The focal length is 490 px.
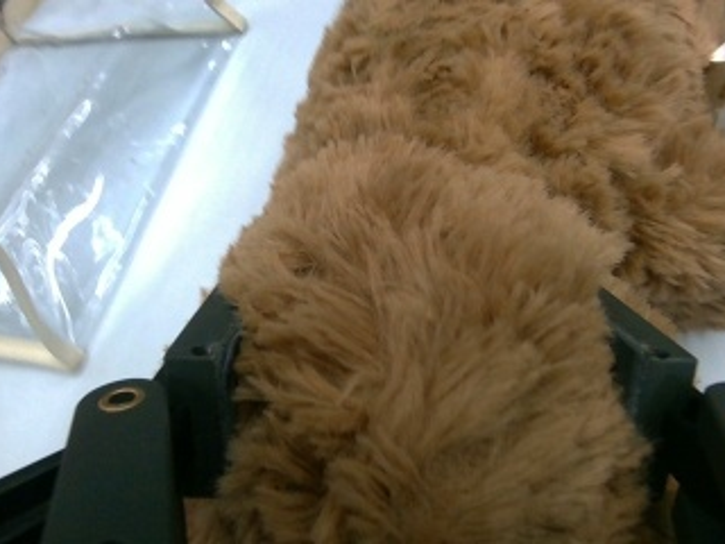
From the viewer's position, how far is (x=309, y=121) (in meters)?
0.134

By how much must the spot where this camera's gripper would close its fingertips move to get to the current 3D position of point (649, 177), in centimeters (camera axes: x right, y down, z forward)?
(6.5, -3.2, 1.4)

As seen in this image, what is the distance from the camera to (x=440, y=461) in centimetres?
7.0

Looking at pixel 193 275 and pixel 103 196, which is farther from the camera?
pixel 103 196

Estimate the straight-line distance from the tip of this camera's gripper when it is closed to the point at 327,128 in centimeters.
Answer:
4.7

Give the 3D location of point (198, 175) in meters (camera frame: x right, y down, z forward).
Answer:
(-0.093, -0.055, 0.279)

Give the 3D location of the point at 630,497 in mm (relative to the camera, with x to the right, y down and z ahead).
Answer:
(39, 33, 72)

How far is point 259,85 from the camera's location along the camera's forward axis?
0.996 feet

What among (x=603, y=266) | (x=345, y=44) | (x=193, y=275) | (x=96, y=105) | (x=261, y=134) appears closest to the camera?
(x=603, y=266)

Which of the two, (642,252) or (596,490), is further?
(642,252)

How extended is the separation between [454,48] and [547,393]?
0.330ft

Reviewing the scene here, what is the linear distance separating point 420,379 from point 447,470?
13mm

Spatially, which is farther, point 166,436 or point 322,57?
point 322,57

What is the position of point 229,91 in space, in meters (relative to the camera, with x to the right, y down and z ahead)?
(-0.083, -0.113, 0.307)

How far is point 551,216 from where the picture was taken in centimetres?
8.6

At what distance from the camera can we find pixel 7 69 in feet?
1.213

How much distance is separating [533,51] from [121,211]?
235mm

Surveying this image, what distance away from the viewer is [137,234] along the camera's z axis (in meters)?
0.268

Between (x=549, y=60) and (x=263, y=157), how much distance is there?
17.8 cm

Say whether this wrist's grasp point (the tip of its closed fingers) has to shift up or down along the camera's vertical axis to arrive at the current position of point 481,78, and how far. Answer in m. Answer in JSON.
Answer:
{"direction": "up", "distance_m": 0.057}

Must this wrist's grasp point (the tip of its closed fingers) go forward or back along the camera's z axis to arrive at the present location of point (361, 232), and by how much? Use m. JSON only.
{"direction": "back", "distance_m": 0.027}

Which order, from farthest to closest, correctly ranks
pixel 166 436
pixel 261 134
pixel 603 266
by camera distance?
pixel 261 134 > pixel 603 266 > pixel 166 436

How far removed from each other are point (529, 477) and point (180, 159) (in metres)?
0.272

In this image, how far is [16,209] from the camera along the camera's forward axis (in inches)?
11.68

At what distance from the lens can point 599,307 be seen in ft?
0.267

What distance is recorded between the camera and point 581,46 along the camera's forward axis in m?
0.136
